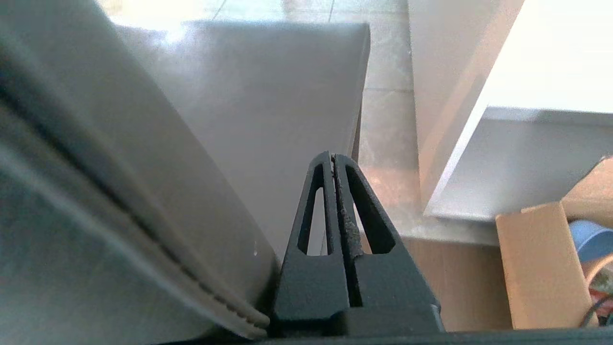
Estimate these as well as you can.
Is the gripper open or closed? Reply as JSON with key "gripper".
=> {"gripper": "closed"}
I need to know: is the brown cardboard box at 541,268 nearer the camera than the spot at 380,137 is?
=> yes
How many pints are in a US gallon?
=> 8 pints
Find the distance between the brown cardboard box at 541,268 and the spot at 236,55. Answer in centimetres.
=> 63.2 cm
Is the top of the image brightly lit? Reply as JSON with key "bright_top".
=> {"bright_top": true}
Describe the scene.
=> A black gripper points forward over an indoor floor, next to a large grey padded surface that looks like a chair or seat. On the right are white furniture panels and an open container with a few items in it. The floor is tiled and light shines on it near the top.
In terms of depth, which comes first from the camera: the spot at 236,55 or the spot at 391,29?
=> the spot at 236,55
Which lies at the greater depth: the spot at 539,293 or the spot at 526,75?
=> the spot at 539,293
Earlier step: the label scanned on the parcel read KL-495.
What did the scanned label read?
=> KL-495
